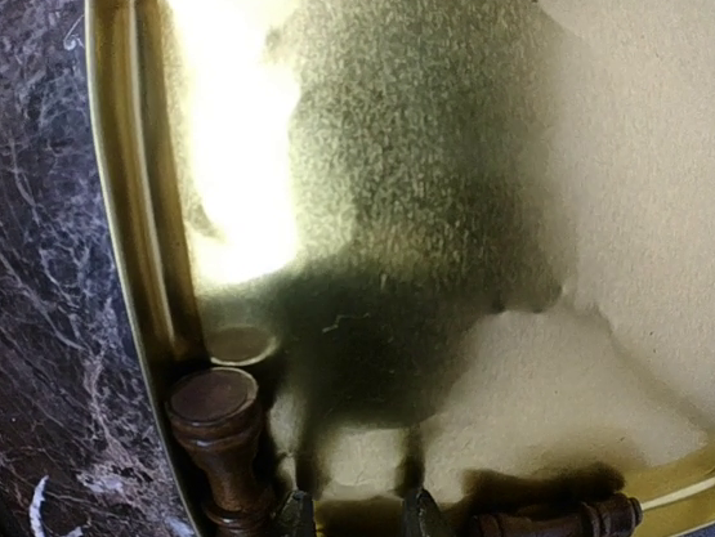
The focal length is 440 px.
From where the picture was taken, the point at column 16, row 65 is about 7 centimeters away.
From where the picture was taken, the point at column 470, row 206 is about 7 centimeters away.
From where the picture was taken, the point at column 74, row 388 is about 9 centimeters away.
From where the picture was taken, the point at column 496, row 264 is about 8 centimeters away.
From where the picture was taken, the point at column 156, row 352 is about 7 centimeters away.
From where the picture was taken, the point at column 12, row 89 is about 7 centimeters away.
